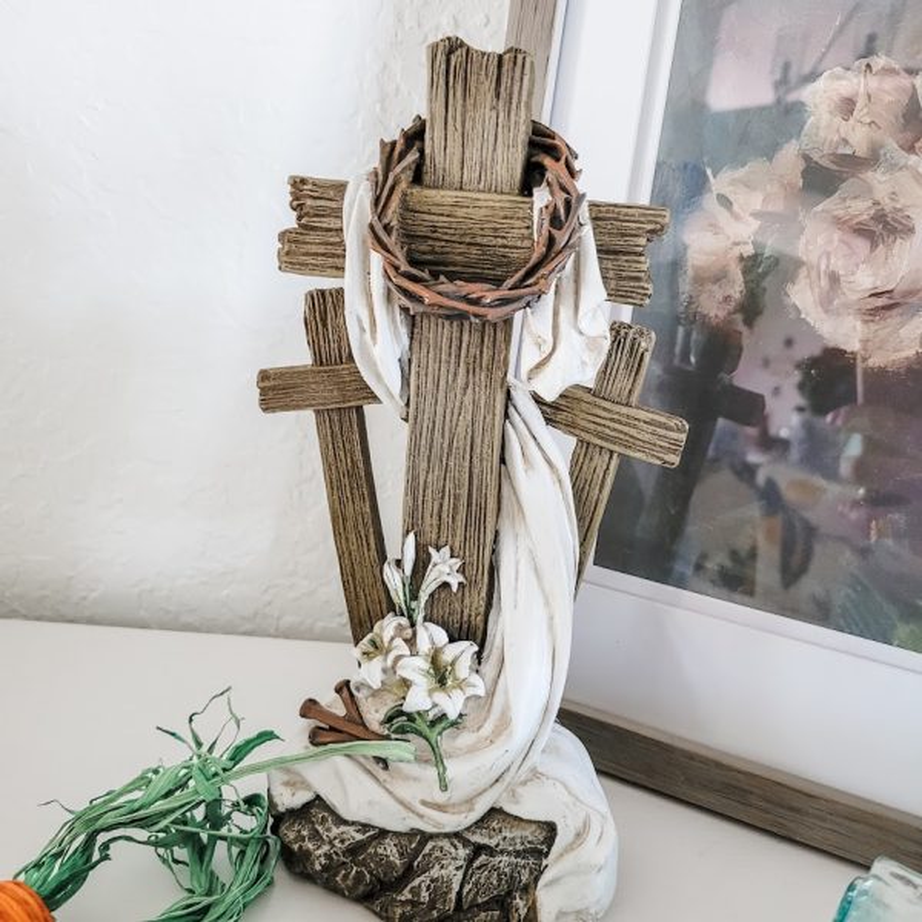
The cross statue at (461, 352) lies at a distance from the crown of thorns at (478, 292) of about 3.0 cm.
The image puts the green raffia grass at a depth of 51.8 cm.
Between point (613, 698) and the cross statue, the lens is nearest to the cross statue.
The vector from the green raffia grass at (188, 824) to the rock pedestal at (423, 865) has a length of 7.6 cm.
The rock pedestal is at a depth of 52.5 cm.
